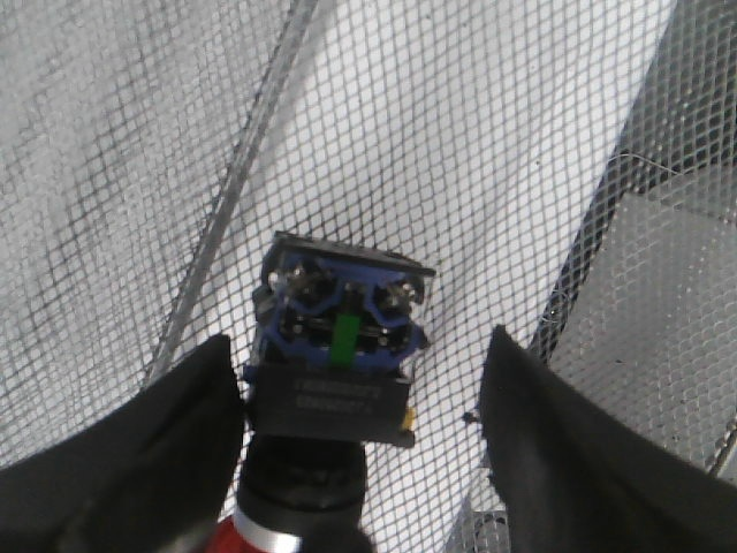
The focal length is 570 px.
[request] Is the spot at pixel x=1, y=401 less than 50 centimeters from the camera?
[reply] yes
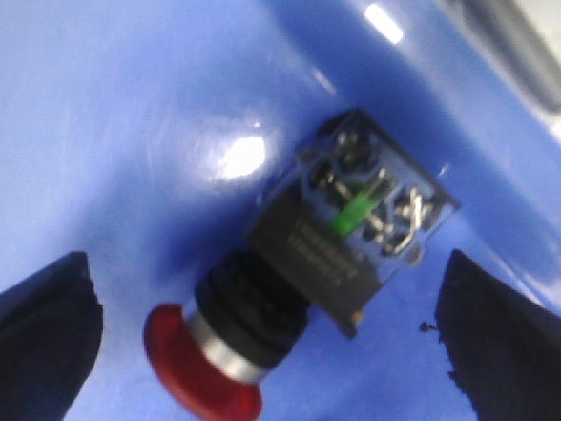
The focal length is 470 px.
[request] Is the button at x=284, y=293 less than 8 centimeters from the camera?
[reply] no
